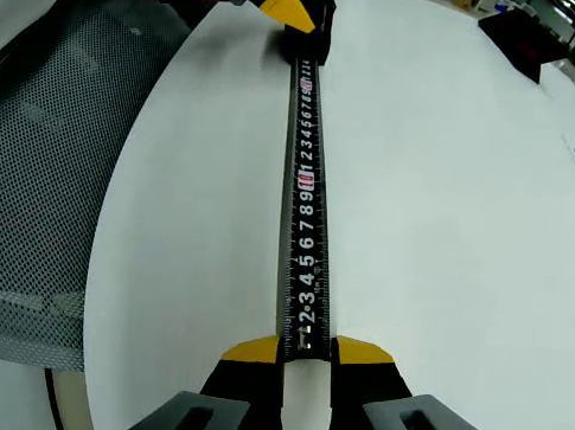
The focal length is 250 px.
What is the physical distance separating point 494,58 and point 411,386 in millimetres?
471

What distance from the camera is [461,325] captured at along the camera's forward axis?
12.5 centimetres

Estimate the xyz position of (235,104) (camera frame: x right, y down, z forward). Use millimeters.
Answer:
(-45, -92, 194)

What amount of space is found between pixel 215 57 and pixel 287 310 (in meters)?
0.26

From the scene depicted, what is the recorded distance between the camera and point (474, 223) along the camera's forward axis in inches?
5.90

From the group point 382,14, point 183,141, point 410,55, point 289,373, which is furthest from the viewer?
point 382,14

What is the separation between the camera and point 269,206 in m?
0.16

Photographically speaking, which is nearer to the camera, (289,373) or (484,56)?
(289,373)

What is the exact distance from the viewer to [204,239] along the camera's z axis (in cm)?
15.3

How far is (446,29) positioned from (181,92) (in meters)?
0.41

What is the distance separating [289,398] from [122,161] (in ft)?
0.71

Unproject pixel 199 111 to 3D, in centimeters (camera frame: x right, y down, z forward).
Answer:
(-7.7, -8.8, 19.4)

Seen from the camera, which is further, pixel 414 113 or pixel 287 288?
pixel 414 113

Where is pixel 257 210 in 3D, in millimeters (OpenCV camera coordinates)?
(-19, -3, 159)

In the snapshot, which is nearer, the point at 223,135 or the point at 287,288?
the point at 287,288

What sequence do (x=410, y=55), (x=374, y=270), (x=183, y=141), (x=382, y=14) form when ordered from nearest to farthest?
(x=374, y=270) → (x=183, y=141) → (x=410, y=55) → (x=382, y=14)

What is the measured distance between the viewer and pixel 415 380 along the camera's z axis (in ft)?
0.38

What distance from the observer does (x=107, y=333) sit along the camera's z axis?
12.9cm

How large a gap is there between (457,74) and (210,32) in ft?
1.04

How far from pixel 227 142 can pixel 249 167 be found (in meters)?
0.03

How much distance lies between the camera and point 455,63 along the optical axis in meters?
0.22

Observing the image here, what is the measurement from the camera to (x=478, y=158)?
0.17 meters

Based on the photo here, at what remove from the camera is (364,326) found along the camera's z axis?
0.13 m
